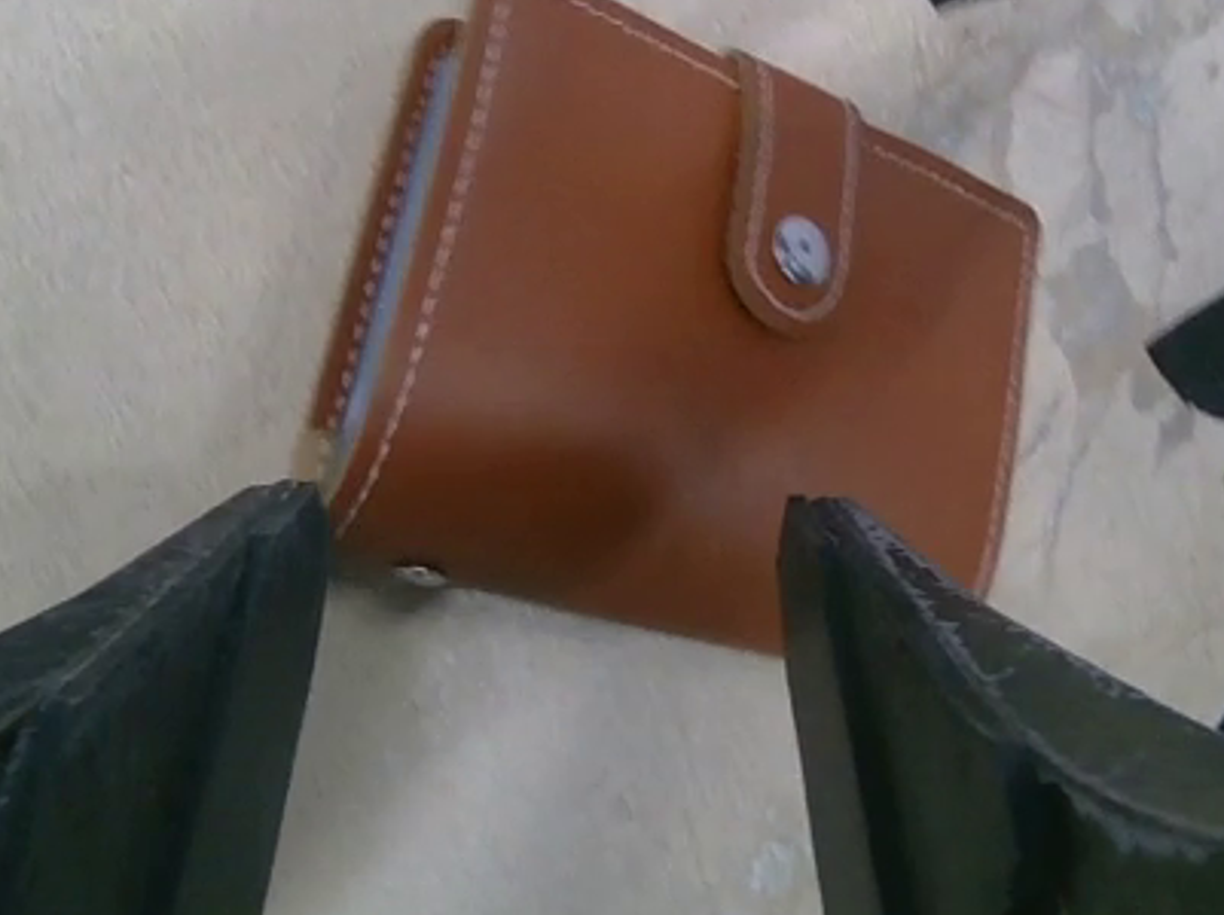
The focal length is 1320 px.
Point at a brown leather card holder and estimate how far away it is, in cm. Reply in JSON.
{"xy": [682, 312], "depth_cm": 17.2}
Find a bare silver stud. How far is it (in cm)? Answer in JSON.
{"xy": [801, 248], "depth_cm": 17.8}
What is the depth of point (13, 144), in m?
0.151
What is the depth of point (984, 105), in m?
0.237
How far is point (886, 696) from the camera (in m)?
0.093
